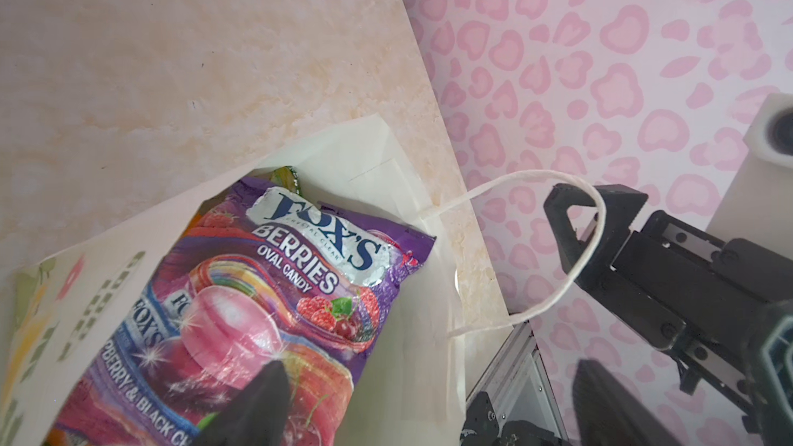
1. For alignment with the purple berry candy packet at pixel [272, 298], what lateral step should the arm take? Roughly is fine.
Left: 8 centimeters
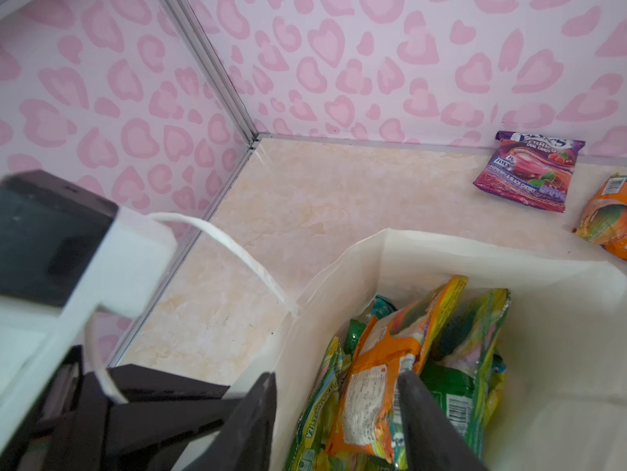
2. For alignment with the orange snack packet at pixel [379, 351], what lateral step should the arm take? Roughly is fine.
Right: 4 centimeters
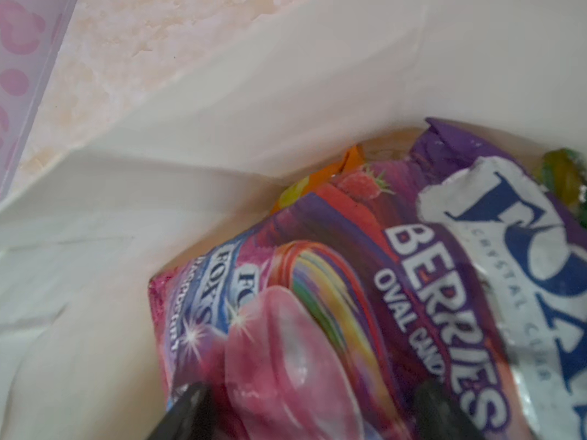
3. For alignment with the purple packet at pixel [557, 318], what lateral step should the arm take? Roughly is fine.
Right: 6 centimeters
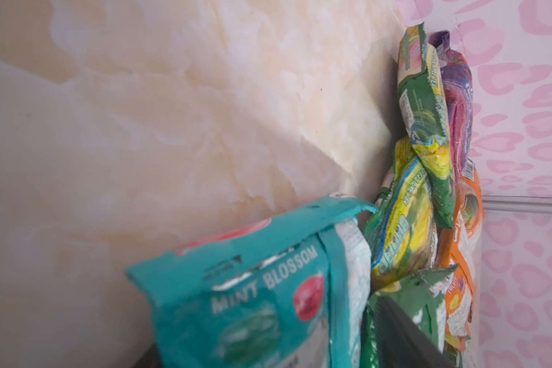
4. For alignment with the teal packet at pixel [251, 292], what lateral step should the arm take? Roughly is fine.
Left: 1 centimeter
